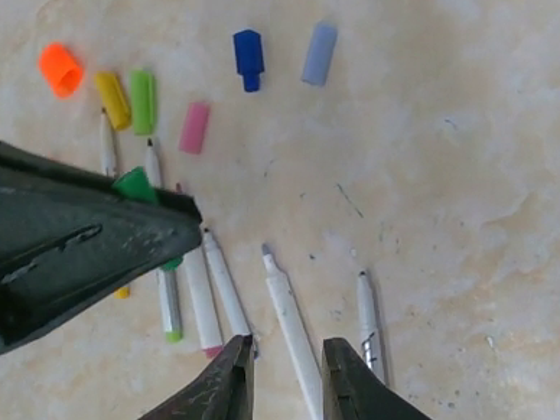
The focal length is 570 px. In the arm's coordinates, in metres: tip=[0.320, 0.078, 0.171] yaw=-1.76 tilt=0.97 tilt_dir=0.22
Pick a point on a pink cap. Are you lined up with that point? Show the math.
Pink cap: pixel (197, 116)
Where the gripper would land if lowered straight down: (452, 306)
Gap right in the image ≈ -0.155 m
Gap up in the image ≈ 0.111 m
Image right, in the arm's axes = (cos(yaw), sin(yaw)) = (cos(-1.76), sin(-1.76)) = (-0.188, -0.982)
Image up, in the arm's axes = (-sin(yaw), cos(yaw)) = (0.982, -0.188)
Move = gap right · image right + gap up · image up = -0.155 · (-0.188, -0.982) + 0.111 · (0.982, -0.188) = (0.138, 0.131) m
Target = tip + move = (0.320, 0.078) + (0.138, 0.131) = (0.458, 0.209) m
Distance to move = √(0.138² + 0.131²) = 0.190 m
Lined up (within 0.02 m)? 0.190 ≥ 0.02, so no
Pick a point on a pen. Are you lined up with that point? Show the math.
Pen: pixel (168, 292)
Where the gripper would land if lowered straight down: (452, 306)
Gap right in the image ≈ -0.182 m
Gap up in the image ≈ 0.002 m
Image right, in the arm's axes = (cos(yaw), sin(yaw)) = (cos(-1.76), sin(-1.76)) = (-0.188, -0.982)
Image up, in the arm's axes = (-sin(yaw), cos(yaw)) = (0.982, -0.188)
Move = gap right · image right + gap up · image up = -0.182 · (-0.188, -0.982) + 0.002 · (0.982, -0.188) = (0.036, 0.178) m
Target = tip + move = (0.320, 0.078) + (0.036, 0.178) = (0.356, 0.256) m
Distance to move = √(0.036² + 0.178²) = 0.182 m
Lined up (within 0.02 m)? 0.182 ≥ 0.02, so no
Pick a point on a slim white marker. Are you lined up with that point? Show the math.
Slim white marker: pixel (280, 289)
Where the gripper would land if lowered straight down: (452, 306)
Gap right in the image ≈ -0.096 m
Gap up in the image ≈ 0.006 m
Image right, in the arm's axes = (cos(yaw), sin(yaw)) = (cos(-1.76), sin(-1.76)) = (-0.188, -0.982)
Image up, in the arm's axes = (-sin(yaw), cos(yaw)) = (0.982, -0.188)
Move = gap right · image right + gap up · image up = -0.096 · (-0.188, -0.982) + 0.006 · (0.982, -0.188) = (0.024, 0.093) m
Target = tip + move = (0.320, 0.078) + (0.024, 0.093) = (0.344, 0.171) m
Distance to move = √(0.024² + 0.093²) = 0.096 m
Lined up (within 0.02 m)? 0.096 ≥ 0.02, so no
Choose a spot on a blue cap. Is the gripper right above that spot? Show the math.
Blue cap: pixel (248, 44)
Where the gripper would land if lowered straight down: (452, 306)
Gap right in the image ≈ -0.113 m
Gap up in the image ≈ 0.146 m
Image right, in the arm's axes = (cos(yaw), sin(yaw)) = (cos(-1.76), sin(-1.76)) = (-0.188, -0.982)
Image up, in the arm's axes = (-sin(yaw), cos(yaw)) = (0.982, -0.188)
Move = gap right · image right + gap up · image up = -0.113 · (-0.188, -0.982) + 0.146 · (0.982, -0.188) = (0.165, 0.084) m
Target = tip + move = (0.320, 0.078) + (0.165, 0.084) = (0.485, 0.162) m
Distance to move = √(0.165² + 0.084²) = 0.185 m
Lined up (within 0.02 m)? 0.185 ≥ 0.02, so no
